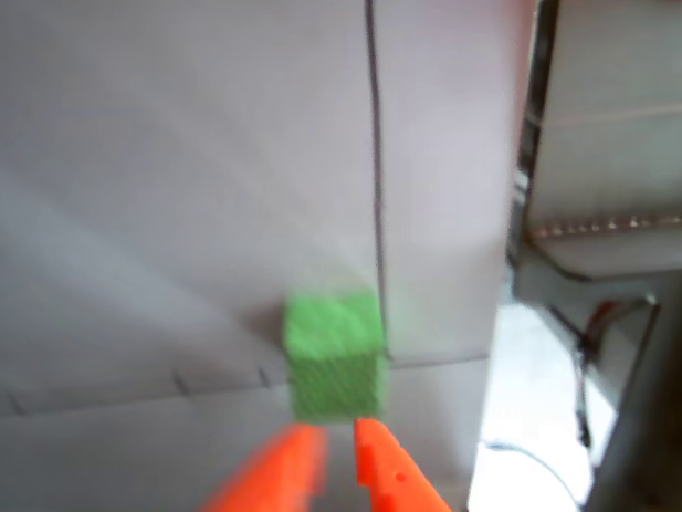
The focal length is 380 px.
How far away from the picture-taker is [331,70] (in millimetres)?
153

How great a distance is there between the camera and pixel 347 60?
151 millimetres

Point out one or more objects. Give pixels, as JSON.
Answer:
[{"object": "colored block", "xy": [335, 355]}, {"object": "grey structure", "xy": [610, 159]}]

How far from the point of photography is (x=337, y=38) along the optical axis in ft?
0.485

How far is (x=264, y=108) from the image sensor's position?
161mm

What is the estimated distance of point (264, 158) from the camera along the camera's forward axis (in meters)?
0.171
